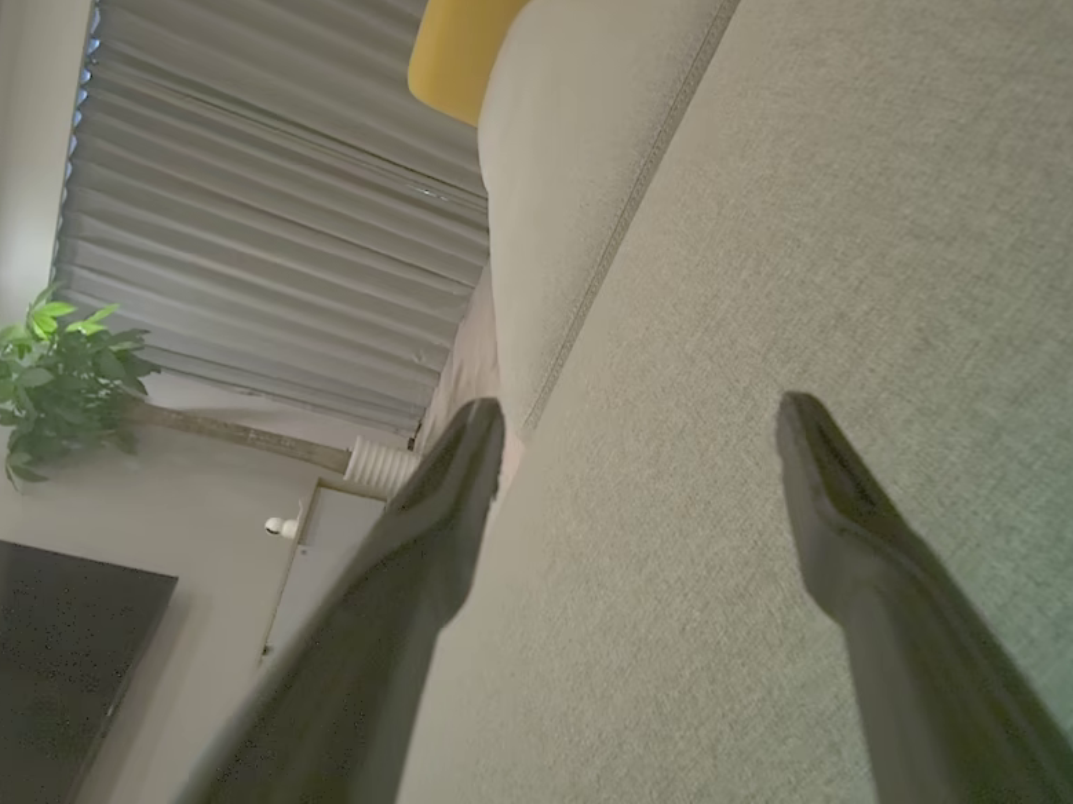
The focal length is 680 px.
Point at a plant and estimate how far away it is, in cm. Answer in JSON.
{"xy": [57, 386], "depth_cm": 285.1}
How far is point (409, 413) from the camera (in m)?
4.19
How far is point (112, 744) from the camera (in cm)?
211.4
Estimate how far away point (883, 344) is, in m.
0.17
